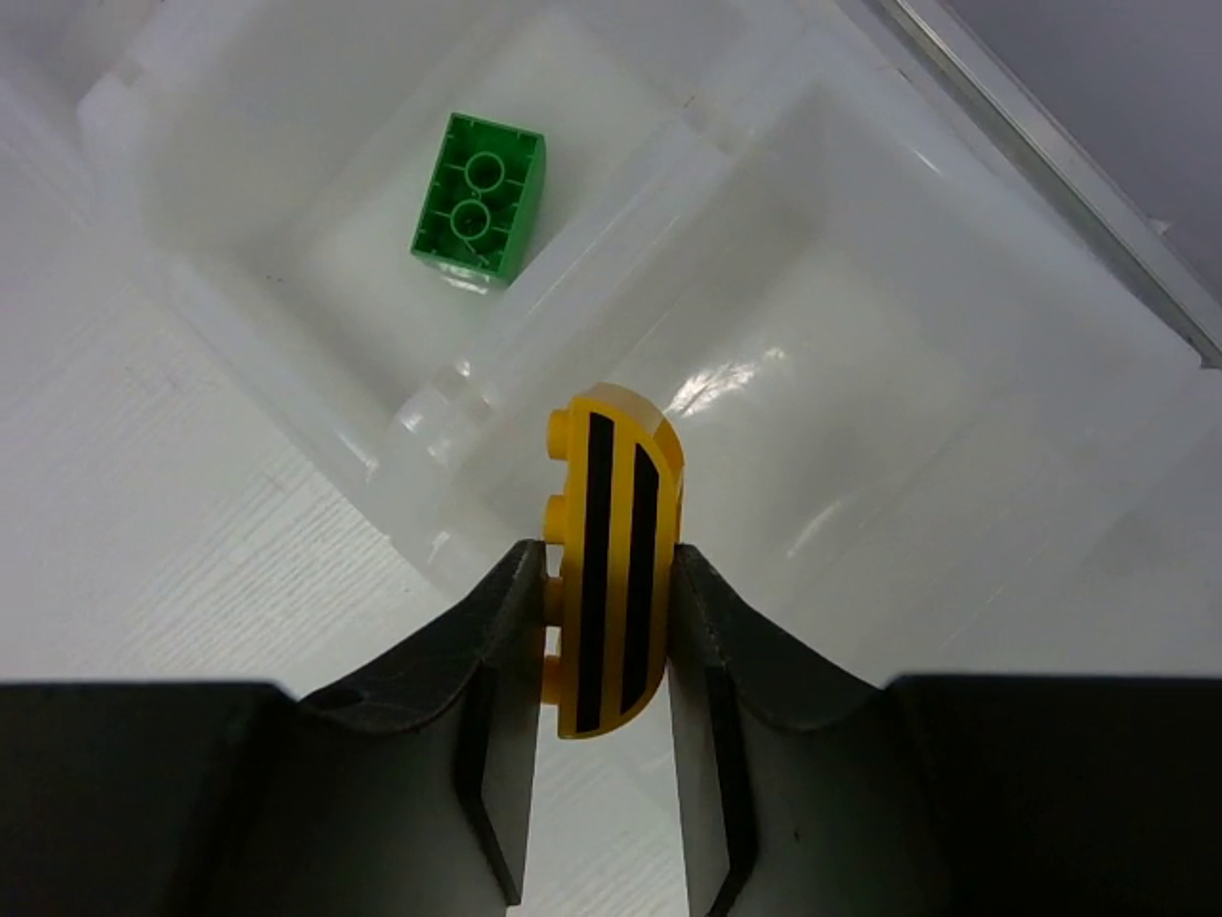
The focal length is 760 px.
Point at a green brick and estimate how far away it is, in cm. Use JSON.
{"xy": [482, 201], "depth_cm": 24.2}
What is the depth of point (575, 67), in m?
0.261
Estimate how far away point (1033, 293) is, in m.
0.179
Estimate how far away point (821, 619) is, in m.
0.251
